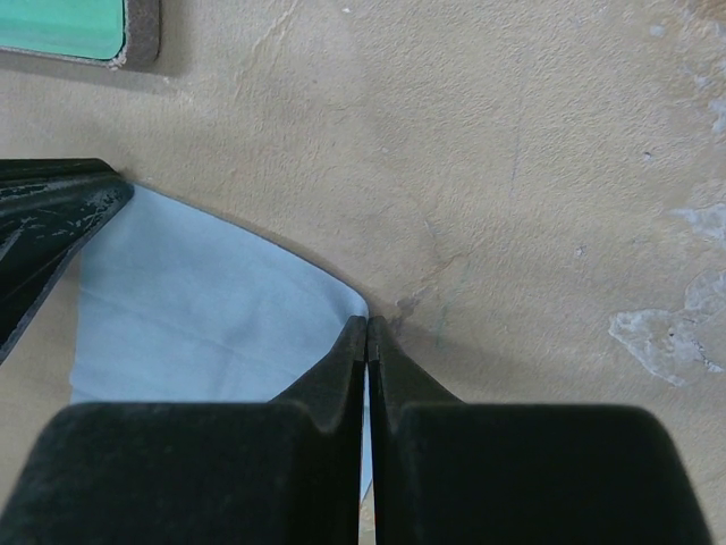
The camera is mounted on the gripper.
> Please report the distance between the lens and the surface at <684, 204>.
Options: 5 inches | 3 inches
5 inches
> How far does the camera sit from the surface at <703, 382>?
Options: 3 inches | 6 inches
6 inches
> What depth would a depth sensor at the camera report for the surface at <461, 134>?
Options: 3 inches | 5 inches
5 inches
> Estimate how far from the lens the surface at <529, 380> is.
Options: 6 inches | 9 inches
6 inches
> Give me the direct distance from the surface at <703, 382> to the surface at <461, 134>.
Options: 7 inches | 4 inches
4 inches
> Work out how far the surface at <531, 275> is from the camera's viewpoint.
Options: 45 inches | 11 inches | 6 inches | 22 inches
6 inches
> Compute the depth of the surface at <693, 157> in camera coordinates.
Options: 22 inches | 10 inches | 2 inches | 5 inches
5 inches
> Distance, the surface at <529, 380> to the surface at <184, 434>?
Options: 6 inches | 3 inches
6 inches
